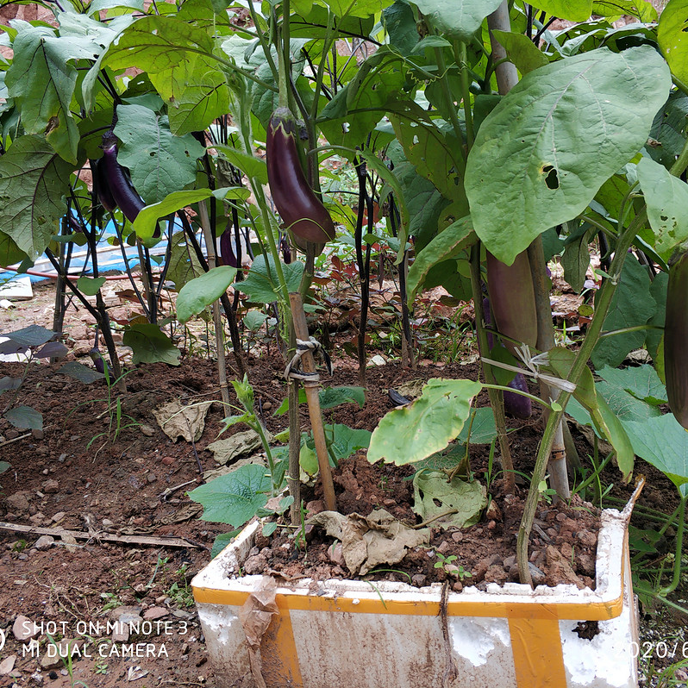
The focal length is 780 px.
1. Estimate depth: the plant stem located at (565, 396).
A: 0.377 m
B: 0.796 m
B
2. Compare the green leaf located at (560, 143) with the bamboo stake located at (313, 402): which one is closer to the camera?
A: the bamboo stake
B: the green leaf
B
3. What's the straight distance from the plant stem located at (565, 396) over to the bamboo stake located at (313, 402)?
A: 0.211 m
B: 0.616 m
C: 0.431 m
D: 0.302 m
D
